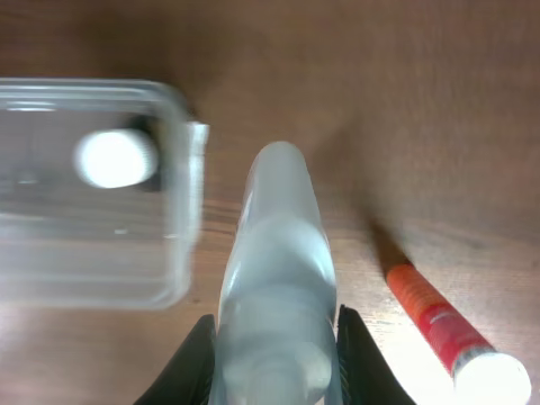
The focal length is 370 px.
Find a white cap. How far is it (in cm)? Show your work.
Pixel: (115, 153)
Endpoints: (115, 129), (115, 187)
Size in pixels = 187 − 129 = 58 px
Physical size ≈ 2.9 cm
Distance from the camera = focal length × physical size ÷ size in pixels = 370 × 2.9 ÷ 58 = 18.5 cm
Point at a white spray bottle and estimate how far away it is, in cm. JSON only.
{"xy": [277, 365], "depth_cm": 7.0}
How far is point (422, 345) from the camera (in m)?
0.323
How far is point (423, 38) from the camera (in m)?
0.274
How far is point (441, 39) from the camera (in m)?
0.273
